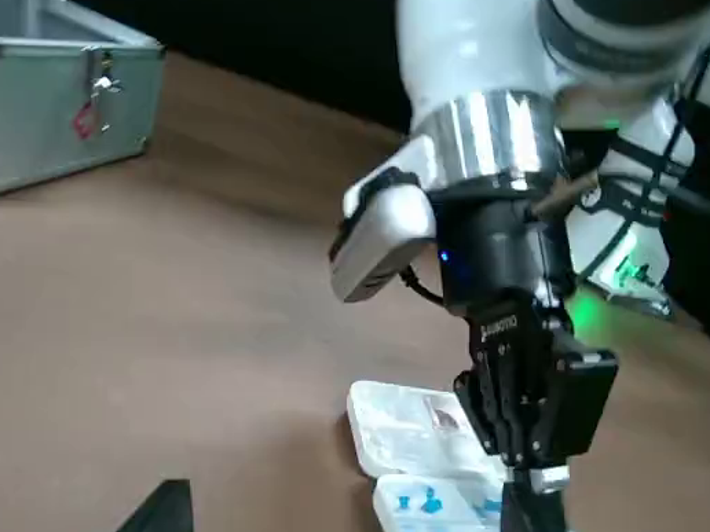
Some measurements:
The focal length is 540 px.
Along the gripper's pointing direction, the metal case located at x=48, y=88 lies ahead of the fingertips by 284 mm.
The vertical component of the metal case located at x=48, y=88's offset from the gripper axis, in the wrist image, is 196 mm up.
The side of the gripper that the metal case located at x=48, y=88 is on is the left.
